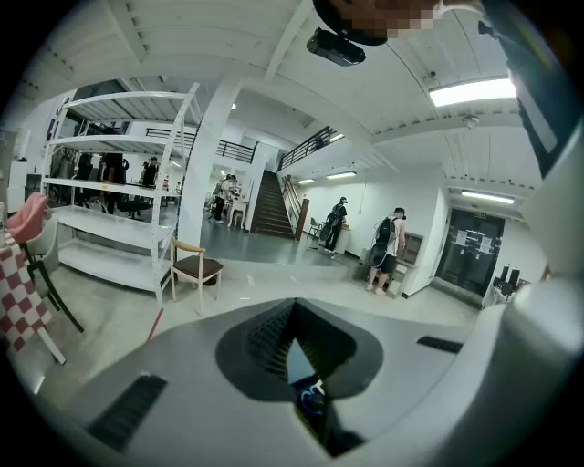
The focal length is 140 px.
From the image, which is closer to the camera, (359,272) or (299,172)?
(359,272)

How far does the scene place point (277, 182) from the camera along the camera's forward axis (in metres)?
5.015

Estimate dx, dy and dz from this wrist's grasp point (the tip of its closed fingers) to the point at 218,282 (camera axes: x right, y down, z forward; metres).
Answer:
(-0.786, 0.467, 1.175)

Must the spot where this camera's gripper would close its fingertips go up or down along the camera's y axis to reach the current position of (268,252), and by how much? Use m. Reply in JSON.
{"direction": "down", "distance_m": 0.285}

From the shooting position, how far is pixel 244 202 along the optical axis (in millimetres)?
3608

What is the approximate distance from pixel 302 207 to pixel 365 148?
86.75 inches

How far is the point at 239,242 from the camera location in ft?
7.965

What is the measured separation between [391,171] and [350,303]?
10.264 feet

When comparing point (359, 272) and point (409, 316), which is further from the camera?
point (359, 272)

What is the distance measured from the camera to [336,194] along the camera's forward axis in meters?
4.420

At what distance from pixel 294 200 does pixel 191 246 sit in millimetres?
4068

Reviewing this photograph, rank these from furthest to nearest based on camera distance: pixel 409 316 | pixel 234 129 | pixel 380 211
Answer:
pixel 234 129, pixel 380 211, pixel 409 316

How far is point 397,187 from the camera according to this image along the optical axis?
2644mm

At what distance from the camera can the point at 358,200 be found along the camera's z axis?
3.654 m

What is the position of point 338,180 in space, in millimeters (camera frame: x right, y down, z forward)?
(1536, -1799, 4399)

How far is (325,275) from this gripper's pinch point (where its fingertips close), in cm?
243.1

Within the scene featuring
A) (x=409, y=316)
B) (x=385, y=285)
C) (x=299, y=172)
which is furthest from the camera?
(x=299, y=172)

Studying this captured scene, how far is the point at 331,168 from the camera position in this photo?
407.0 centimetres

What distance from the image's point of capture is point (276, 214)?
4.242 metres

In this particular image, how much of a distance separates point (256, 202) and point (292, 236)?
4.719 ft

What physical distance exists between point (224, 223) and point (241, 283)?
2.430 meters

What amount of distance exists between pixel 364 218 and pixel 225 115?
361.6cm

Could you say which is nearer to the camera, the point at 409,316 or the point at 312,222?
the point at 409,316

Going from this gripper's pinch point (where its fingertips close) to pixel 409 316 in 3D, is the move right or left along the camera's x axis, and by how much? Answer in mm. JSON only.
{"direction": "right", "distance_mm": 1818}

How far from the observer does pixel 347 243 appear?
382.4cm

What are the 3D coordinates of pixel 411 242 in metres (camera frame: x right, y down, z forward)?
(2.323, 0.189, 2.215)

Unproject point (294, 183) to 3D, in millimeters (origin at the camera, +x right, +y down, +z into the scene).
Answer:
(44, -1857, 5028)
